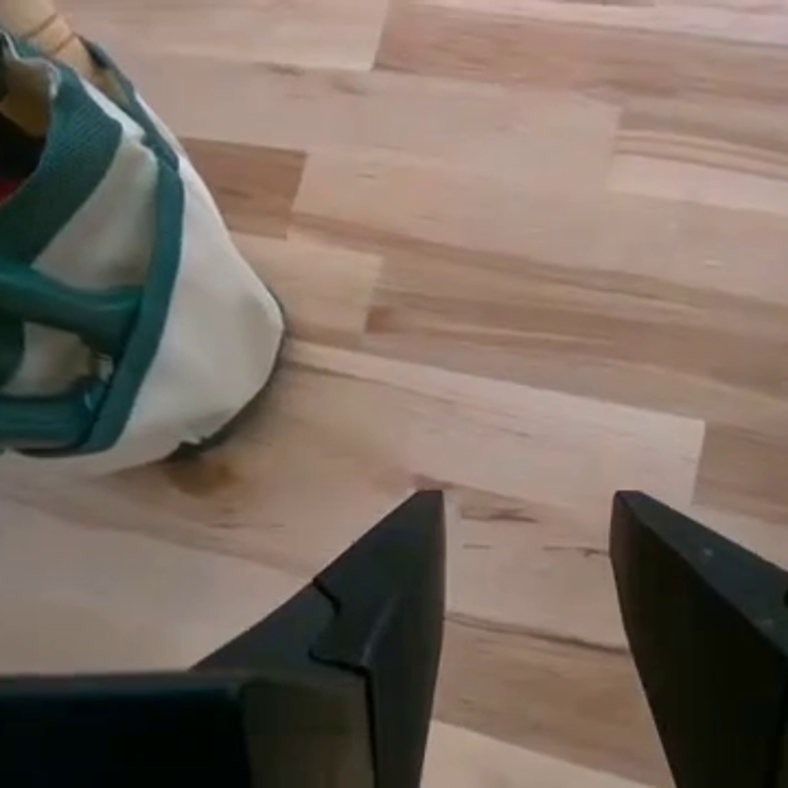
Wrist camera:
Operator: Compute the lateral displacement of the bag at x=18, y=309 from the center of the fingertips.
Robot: left 11.7 cm
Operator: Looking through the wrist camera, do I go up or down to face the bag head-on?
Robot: up
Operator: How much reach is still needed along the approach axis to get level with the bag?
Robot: 6.4 cm
